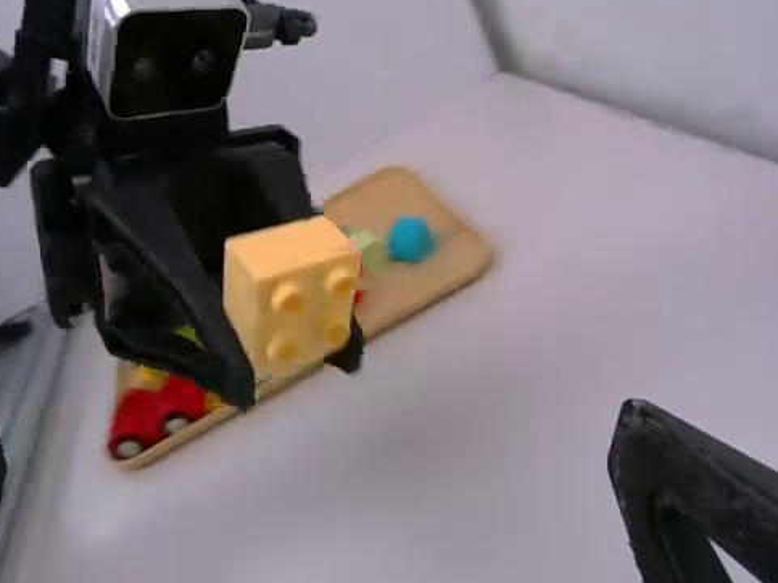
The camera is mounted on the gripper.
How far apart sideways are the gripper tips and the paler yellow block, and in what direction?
Left 0.4 cm
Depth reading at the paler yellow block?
Approximately 16.5 cm
